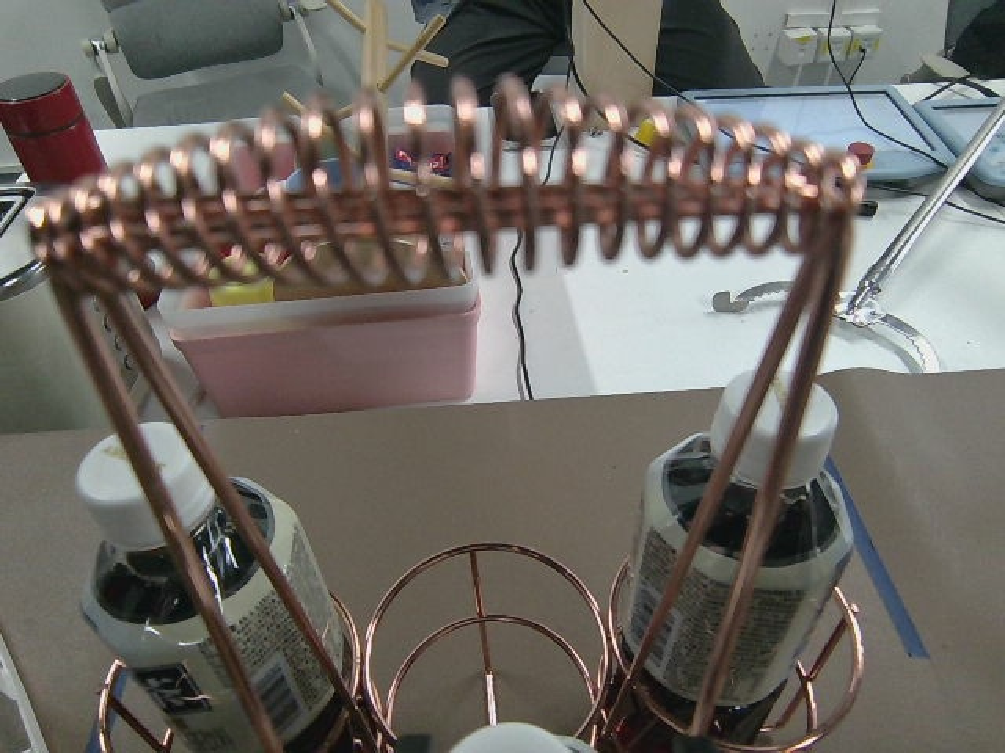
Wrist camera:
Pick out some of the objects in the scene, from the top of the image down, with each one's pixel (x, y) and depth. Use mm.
1. gray office chair: [157, 38], 1861 mm
2. wooden stick: [374, 60], 689 mm
3. red cylindrical container: [43, 118], 592 mm
4. copper wire bottle rack: [283, 198], 80 mm
5. pink plastic bin: [388, 356], 588 mm
6. bottle with white cap: [811, 545], 202 mm
7. bottle with white cap: [135, 600], 198 mm
8. blue tape strip: [913, 642], 369 mm

